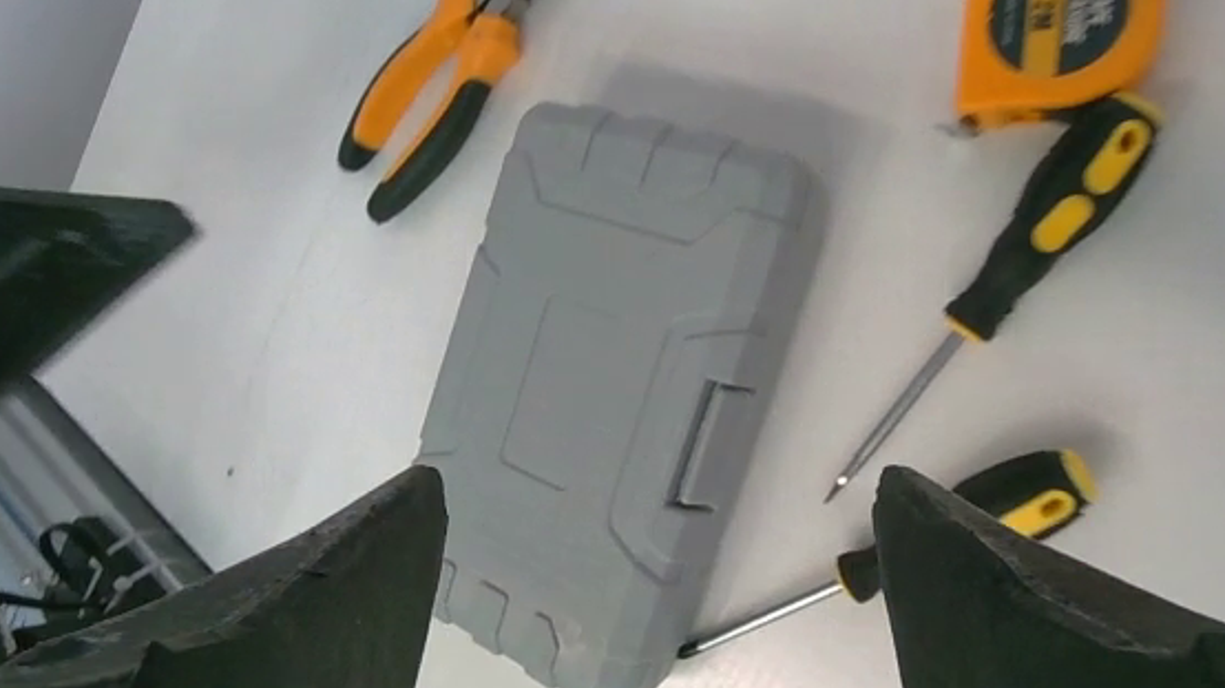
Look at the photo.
Q1. The grey case: how long, in cm?
A1. 19

Q2. To pick up the grey case, how wide is it across, in cm?
A2. 12

Q3. Is the pliers or the screwdriver seen at (1091,169) the nearer one?
A3. screwdriver

Q4. Distance, the pliers seen at (476,18) to the screwdriver seen at (1091,169), in cm?
A4. 26

